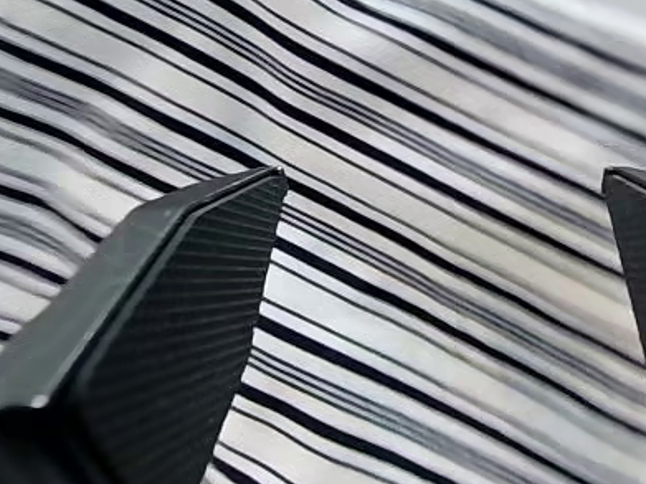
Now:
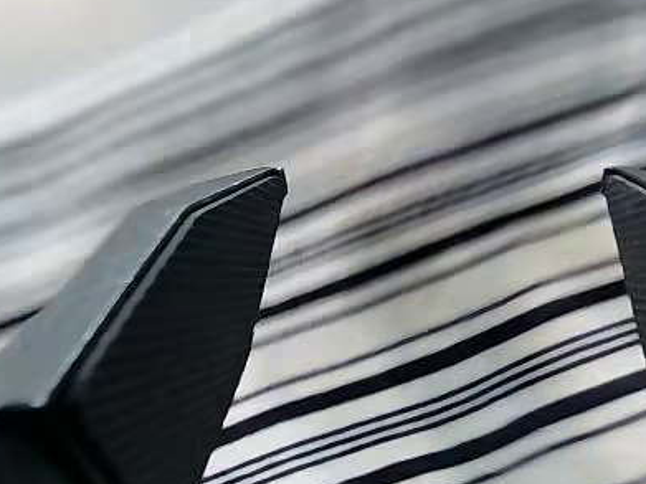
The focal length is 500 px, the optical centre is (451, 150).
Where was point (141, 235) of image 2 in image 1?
on the gripper
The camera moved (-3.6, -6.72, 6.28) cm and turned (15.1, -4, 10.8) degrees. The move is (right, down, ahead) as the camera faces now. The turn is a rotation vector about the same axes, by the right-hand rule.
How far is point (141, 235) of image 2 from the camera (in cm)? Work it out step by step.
In image 1: it moves with the camera, so can't triangulate
Depth: about 6.7 cm
